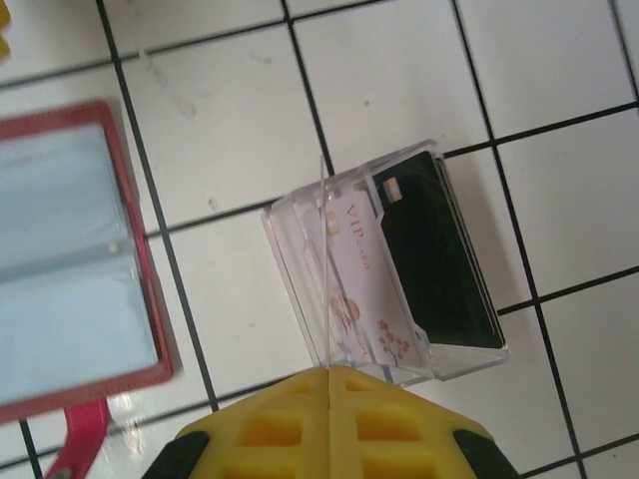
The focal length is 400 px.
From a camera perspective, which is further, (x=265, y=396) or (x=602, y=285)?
(x=602, y=285)

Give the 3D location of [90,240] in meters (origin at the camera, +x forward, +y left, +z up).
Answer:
(0.209, 0.122, 0.001)

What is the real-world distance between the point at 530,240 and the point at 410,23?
14.9 centimetres

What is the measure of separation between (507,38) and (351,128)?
0.369ft

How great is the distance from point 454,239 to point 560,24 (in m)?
0.177

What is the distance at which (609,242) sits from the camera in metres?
0.243

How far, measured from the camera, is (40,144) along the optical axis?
21.3 centimetres

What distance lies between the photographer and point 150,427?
0.219 meters

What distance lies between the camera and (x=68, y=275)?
0.208 metres

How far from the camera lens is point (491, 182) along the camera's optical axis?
0.236m

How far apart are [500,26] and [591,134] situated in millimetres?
87

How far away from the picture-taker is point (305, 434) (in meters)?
0.062

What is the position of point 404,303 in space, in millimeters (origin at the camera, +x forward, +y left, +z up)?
(178, -39, -27)

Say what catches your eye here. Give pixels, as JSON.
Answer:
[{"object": "clear box", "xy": [288, 239]}]

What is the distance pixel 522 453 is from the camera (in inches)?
9.32

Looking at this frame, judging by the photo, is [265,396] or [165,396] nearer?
[265,396]

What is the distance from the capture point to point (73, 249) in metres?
0.208
